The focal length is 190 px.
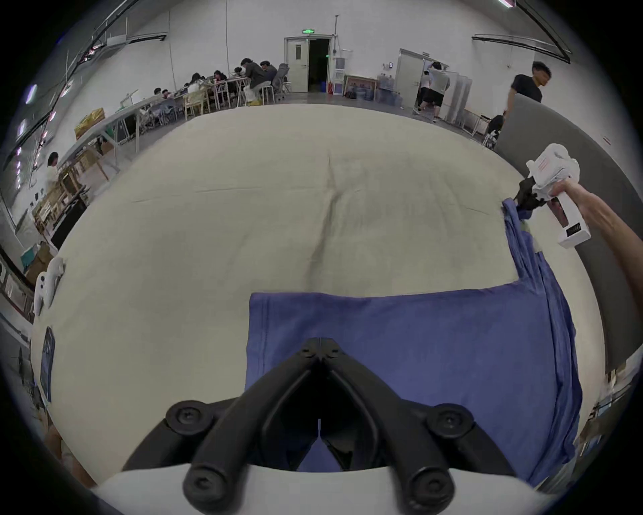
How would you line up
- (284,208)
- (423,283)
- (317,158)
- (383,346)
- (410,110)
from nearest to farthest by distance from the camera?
(383,346) < (423,283) < (284,208) < (317,158) < (410,110)

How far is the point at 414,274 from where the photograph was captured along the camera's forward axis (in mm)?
199

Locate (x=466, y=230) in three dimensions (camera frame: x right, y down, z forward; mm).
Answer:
(237, -46, 252)

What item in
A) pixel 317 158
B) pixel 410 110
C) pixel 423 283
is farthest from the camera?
pixel 410 110

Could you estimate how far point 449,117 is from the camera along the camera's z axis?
403.6cm

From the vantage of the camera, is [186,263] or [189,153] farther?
[189,153]

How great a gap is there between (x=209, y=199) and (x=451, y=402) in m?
0.408

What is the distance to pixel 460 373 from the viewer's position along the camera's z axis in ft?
0.431

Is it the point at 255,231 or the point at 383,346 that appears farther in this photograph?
the point at 255,231

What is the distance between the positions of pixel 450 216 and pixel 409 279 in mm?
169

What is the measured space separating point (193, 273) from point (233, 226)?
0.080m

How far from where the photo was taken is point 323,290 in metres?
0.184

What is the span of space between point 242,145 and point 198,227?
29.8cm

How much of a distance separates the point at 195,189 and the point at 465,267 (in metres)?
0.454

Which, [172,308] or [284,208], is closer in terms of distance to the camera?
[172,308]

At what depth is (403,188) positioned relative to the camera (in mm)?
304

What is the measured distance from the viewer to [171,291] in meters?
0.171

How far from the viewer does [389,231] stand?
0.776 ft

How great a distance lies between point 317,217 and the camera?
24.5 cm

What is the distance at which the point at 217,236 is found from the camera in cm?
22.0

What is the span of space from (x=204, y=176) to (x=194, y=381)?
1.162 feet

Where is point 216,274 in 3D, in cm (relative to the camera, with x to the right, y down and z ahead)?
(-11.6, 1.7, 18.8)

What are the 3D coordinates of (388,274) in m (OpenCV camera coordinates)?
(0.073, 0.017, 0.198)
